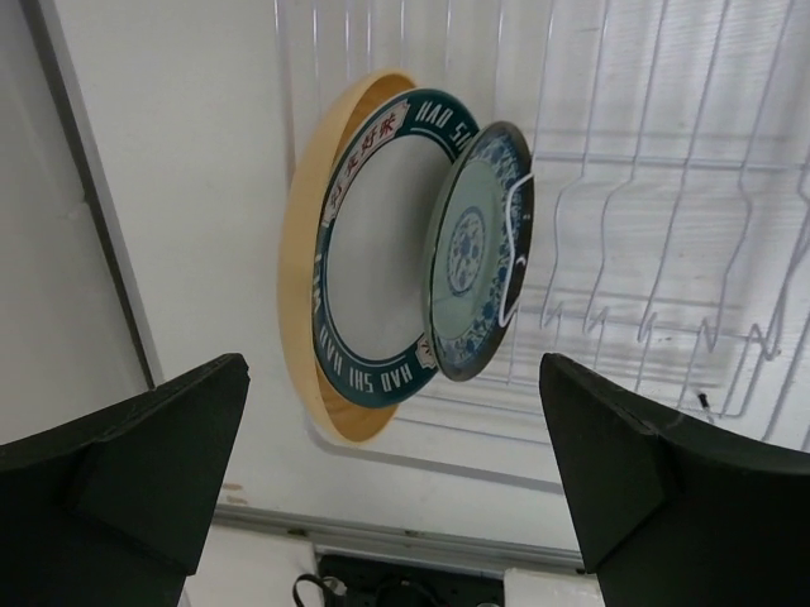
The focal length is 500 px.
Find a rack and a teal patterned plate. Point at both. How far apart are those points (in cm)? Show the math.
Rack: pixel (660, 110), depth: about 30.8 cm
Teal patterned plate: pixel (479, 233), depth: about 30.3 cm
Offset in the image plane: about 13.9 cm
Depth offset = 30.8 - 30.3 = 0.5 cm
Distance = sqrt(offset in the image plane^2 + depth offset^2) = sqrt(13.9^2 + 0.5^2) = 13.9 cm
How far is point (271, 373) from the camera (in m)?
0.46
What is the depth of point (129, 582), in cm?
9.0
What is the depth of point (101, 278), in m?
0.53
